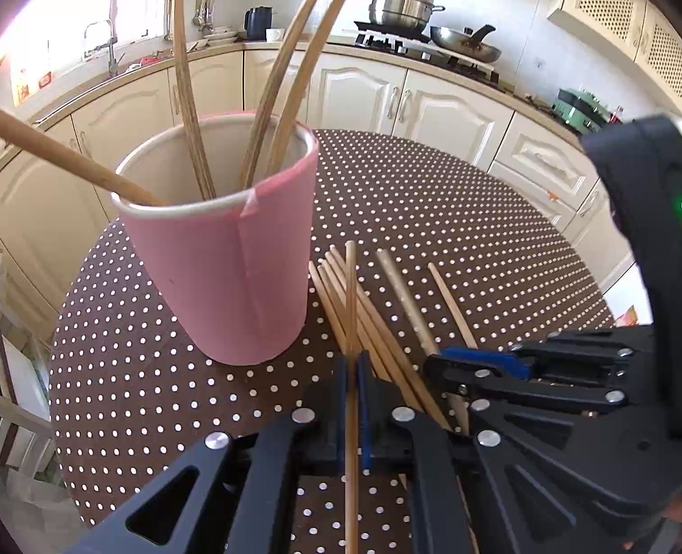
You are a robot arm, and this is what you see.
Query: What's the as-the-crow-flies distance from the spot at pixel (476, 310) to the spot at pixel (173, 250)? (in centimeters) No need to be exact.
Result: 22cm
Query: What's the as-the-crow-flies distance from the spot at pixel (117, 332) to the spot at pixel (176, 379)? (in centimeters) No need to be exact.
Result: 7cm
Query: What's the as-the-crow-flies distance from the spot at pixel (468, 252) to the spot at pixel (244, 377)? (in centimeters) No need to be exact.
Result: 23cm
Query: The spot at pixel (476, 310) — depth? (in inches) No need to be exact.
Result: 8in
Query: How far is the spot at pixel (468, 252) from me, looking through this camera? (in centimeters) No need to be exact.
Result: 25cm
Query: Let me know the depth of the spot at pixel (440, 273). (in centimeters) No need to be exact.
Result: 23cm
